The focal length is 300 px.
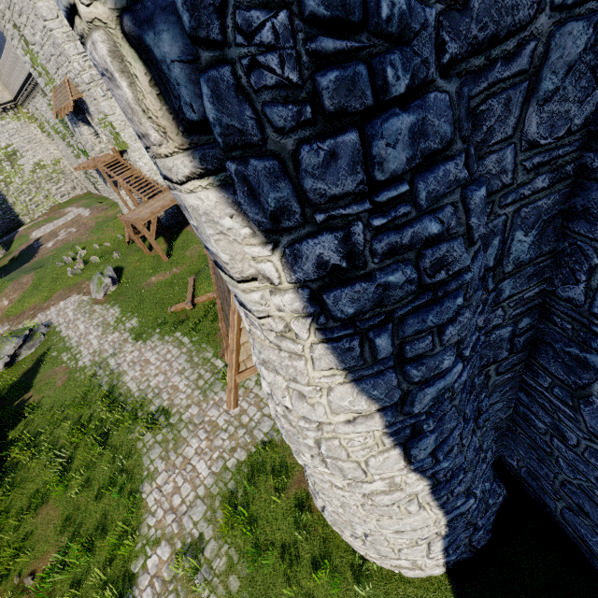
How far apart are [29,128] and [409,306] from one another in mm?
60320

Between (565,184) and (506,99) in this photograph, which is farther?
(565,184)

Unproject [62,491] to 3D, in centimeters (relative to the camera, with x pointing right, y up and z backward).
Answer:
(-772, -629, -975)

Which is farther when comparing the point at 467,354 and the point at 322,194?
the point at 467,354

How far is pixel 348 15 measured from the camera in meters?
1.44

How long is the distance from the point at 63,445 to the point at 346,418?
1328cm

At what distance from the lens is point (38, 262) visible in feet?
97.6

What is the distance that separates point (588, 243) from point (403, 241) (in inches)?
87.9

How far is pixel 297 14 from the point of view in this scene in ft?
4.66

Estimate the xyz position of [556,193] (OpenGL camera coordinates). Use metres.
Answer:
(2.39, 0.98, -2.77)

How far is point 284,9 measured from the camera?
4.57 ft

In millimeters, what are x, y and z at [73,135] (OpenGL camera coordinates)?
(-27192, 19648, -36031)

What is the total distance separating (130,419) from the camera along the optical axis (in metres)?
11.1

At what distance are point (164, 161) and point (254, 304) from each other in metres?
1.19

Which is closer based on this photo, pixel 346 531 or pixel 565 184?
pixel 565 184

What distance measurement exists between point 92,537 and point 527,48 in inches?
491

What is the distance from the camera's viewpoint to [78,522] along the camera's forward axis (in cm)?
889

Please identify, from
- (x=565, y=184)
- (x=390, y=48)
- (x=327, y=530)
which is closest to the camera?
(x=390, y=48)

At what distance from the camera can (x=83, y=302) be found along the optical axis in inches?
800

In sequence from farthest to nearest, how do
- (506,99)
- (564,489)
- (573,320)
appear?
(564,489), (573,320), (506,99)

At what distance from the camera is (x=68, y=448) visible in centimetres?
1029

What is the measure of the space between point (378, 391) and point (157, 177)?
24.9m

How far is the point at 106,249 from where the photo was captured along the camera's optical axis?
2612 centimetres
